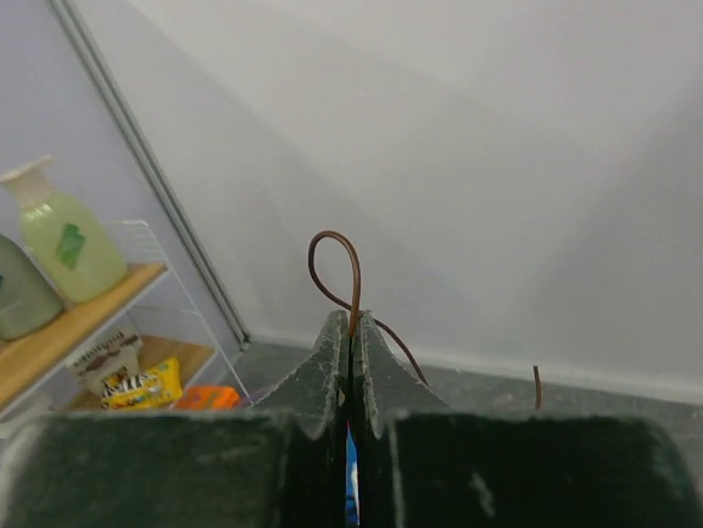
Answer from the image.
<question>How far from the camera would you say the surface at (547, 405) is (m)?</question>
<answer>Approximately 0.781 meters.</answer>
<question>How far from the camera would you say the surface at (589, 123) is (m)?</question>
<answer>Approximately 0.580 meters.</answer>
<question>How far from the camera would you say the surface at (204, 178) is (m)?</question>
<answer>Approximately 0.948 meters.</answer>
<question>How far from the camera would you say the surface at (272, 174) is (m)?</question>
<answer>Approximately 0.863 meters.</answer>
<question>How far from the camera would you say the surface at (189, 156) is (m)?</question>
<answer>Approximately 0.932 meters.</answer>
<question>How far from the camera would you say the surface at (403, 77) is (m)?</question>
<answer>Approximately 0.651 meters.</answer>
